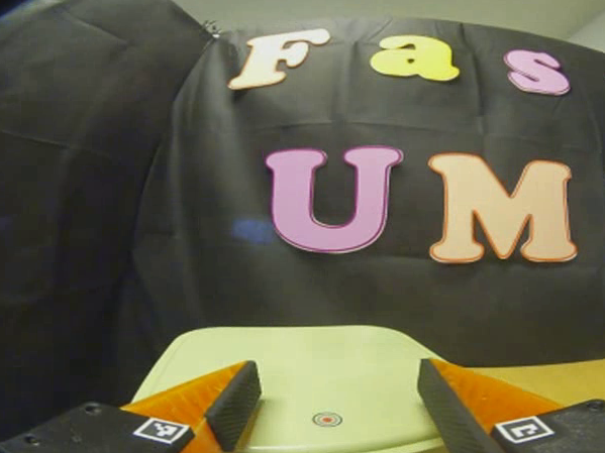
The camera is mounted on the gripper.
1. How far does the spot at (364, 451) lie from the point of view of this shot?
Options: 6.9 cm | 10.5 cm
10.5 cm
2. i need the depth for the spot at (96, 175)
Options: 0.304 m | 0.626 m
0.626 m
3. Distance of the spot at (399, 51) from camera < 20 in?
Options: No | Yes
No
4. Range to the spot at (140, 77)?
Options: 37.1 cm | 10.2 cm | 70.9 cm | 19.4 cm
70.9 cm
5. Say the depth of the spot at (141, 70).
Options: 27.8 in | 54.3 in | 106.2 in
27.8 in
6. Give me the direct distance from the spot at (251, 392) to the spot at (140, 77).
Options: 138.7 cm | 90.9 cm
90.9 cm
